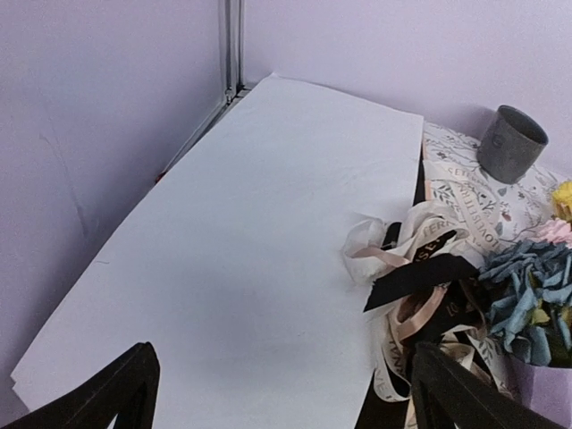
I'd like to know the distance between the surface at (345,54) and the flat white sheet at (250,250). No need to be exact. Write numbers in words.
Three hundred forty-seven millimetres
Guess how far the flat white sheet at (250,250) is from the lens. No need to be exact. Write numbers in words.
Two hundred seventy-one millimetres
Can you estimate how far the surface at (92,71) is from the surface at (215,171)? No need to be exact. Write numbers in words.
One hundred seventy-one millimetres
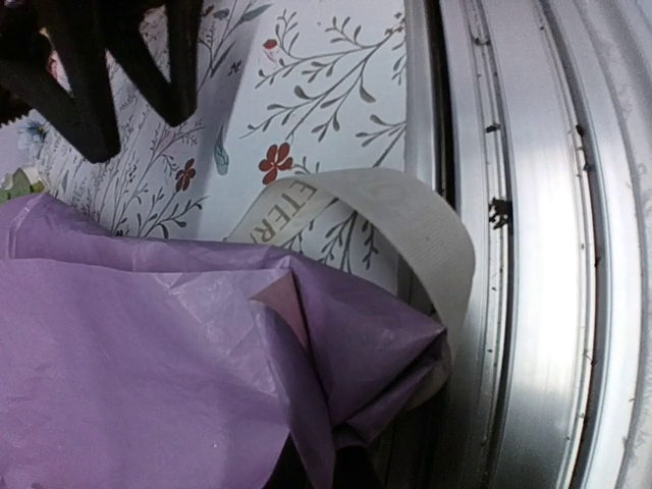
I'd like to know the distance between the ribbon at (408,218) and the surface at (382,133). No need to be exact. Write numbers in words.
Thirty-nine millimetres
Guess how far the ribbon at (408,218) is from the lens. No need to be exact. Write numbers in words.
One hundred four millimetres
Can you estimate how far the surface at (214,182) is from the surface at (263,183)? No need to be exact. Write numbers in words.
Thirty-two millimetres
